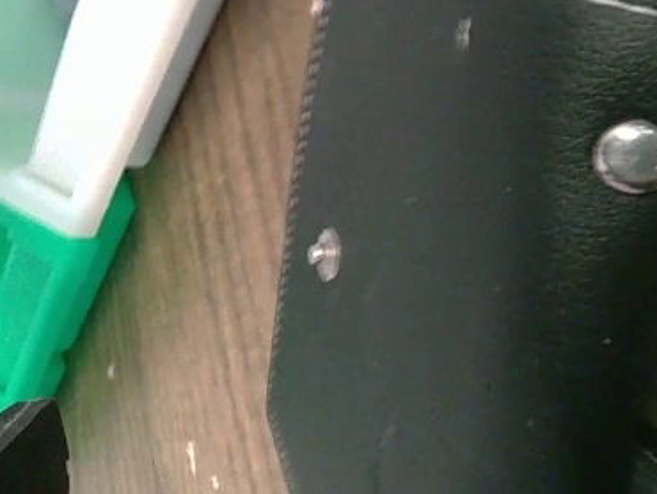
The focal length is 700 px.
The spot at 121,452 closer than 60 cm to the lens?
Yes.
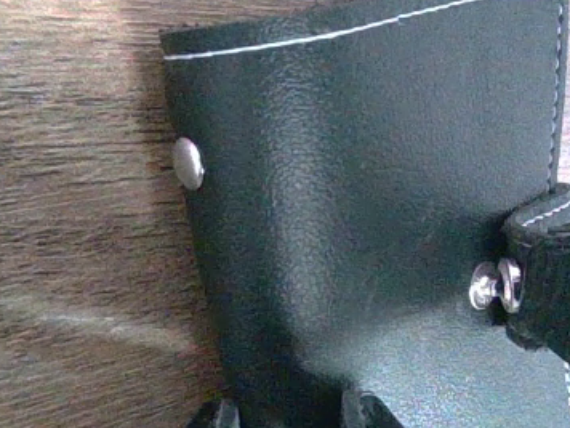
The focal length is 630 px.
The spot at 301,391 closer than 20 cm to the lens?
Yes.
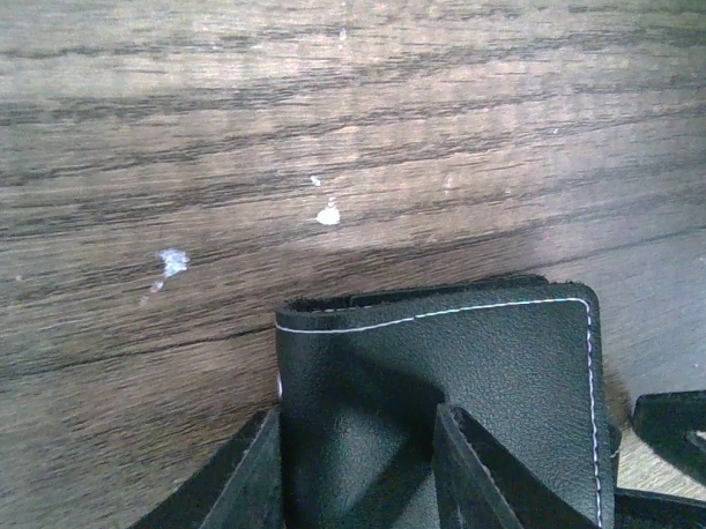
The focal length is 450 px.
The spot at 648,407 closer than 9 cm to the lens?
No.
